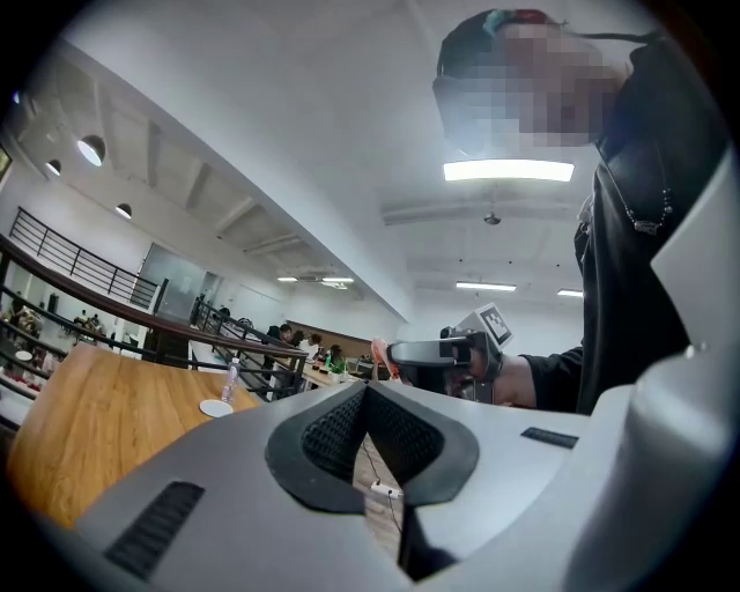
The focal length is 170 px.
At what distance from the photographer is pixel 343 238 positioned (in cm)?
172.9

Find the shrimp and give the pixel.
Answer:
(380,355)

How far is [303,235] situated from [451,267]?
2734 millimetres

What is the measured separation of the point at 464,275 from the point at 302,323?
4.716 m

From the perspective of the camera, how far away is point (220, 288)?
448.8cm

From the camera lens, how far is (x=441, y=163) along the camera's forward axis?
1521 mm

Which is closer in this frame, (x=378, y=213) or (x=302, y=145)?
(x=302, y=145)

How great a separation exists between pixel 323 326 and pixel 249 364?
289.3 cm

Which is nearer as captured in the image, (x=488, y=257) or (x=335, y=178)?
(x=335, y=178)

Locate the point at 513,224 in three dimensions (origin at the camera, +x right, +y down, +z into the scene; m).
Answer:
(1.971, -0.957, 1.840)

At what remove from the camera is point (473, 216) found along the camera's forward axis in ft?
6.133

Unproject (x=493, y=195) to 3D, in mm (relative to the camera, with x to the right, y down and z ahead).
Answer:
(1476, -1172, 1617)

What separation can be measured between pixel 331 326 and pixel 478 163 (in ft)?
15.530

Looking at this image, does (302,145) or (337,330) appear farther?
(337,330)

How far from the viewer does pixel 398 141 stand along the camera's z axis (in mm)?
1434

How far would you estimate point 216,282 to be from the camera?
447.9cm

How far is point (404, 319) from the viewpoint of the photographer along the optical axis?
3566mm

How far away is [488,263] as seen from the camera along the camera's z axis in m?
2.650

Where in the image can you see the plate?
(216,408)
